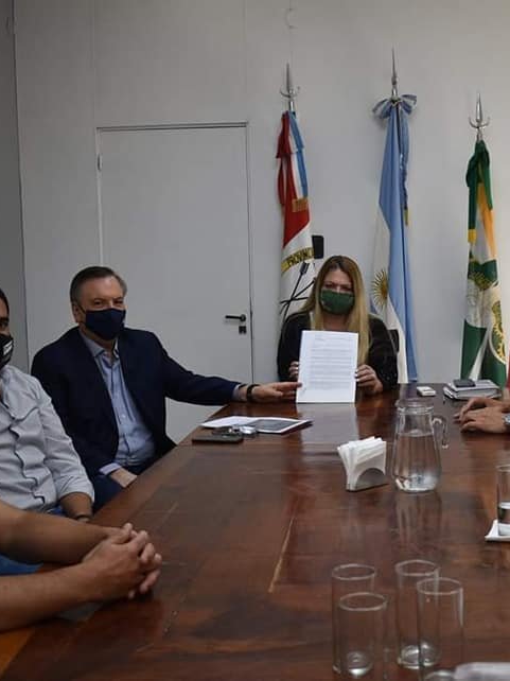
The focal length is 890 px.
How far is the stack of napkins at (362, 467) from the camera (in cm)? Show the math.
Edge pixels: (362, 439), (362, 490)
Real size across the view ≈ 12.9 cm
Size in pixels = 490 − 439 = 51 px
Depth = focal length × real size / size in pixels = 890 × 12.9 / 51 = 225.1 cm
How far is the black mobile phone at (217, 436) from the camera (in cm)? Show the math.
Edge pixels: (191, 436), (244, 437)
Real size across the view ≈ 17.5 cm
Size in pixels = √((244 − 191)² + (437 − 436)²) = 53 px
Depth = focal length × real size / size in pixels = 890 × 17.5 / 53 = 293.9 cm
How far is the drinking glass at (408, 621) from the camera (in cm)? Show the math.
Edge pixels: (416, 559), (416, 670)
Real size across the view ≈ 15.7 cm
Size in pixels = 670 − 559 = 111 px
Depth = focal length × real size / size in pixels = 890 × 15.7 / 111 = 125.9 cm
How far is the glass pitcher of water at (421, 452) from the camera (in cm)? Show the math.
Edge pixels: (422, 400), (413, 493)
Real size across the view ≈ 22.8 cm
Size in pixels = √((422 − 413)² + (493 − 400)²) = 93 px
Depth = focal length × real size / size in pixels = 890 × 22.8 / 93 = 218.2 cm
